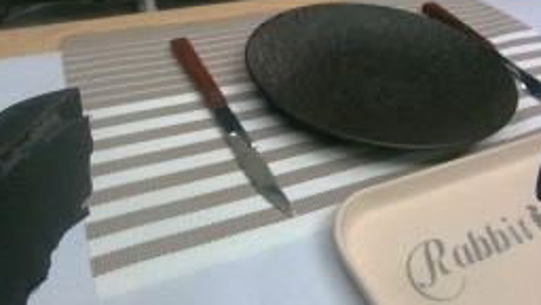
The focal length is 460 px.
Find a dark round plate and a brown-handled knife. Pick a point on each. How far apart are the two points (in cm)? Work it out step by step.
Dark round plate: pixel (379, 70), depth ≈ 37.8 cm
Brown-handled knife: pixel (229, 121), depth ≈ 31.7 cm
Difference across the image ≈ 12.4 cm
Depth difference = 37.8 − 31.7 = 6.1 cm
Distance = √(difference across the image² + depth difference²) = √(12.4² + 6.1²) = 13.8 cm
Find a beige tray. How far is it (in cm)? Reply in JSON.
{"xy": [457, 259], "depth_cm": 23.8}
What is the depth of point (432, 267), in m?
0.233
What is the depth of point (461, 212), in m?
0.264
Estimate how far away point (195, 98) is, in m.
0.345
